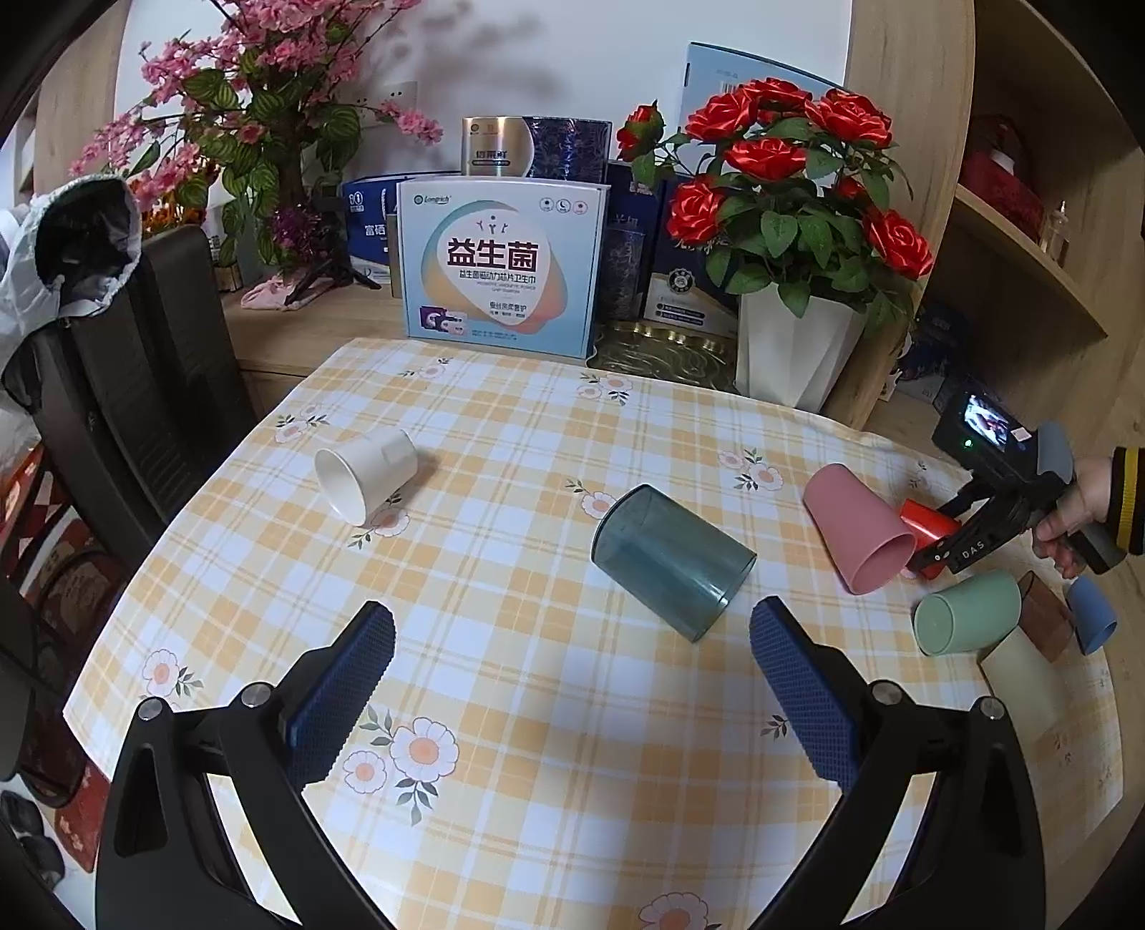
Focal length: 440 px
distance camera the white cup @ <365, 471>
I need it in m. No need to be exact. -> 0.29
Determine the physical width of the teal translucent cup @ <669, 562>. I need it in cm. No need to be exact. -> 7
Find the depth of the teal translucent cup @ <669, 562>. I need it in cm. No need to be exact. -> 25
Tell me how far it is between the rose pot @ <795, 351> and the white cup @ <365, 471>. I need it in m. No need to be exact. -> 0.45
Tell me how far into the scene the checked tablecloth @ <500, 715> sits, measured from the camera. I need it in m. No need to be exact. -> 0.23
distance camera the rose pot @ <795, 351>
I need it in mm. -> 438
